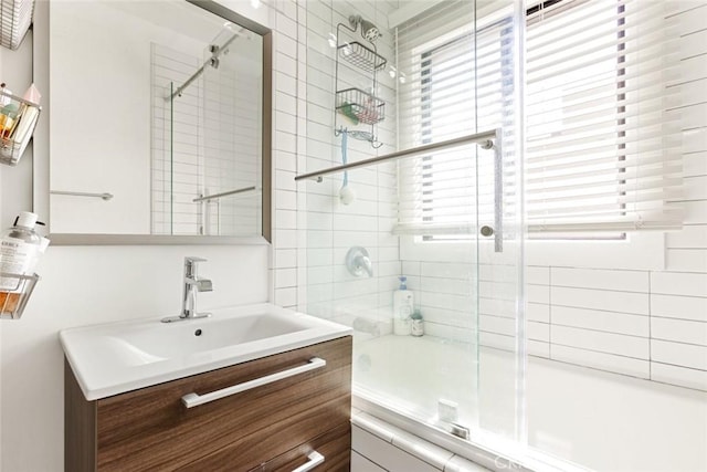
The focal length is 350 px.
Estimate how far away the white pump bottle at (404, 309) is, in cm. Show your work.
Edge pixels: (403, 276), (403, 335)
True span ≈ 24.4 cm
Span in the image = 335 - 276 = 59 px
Distance from the camera = focal length * true span / span in the image = 350 * 24.4 / 59 = 144.7 cm
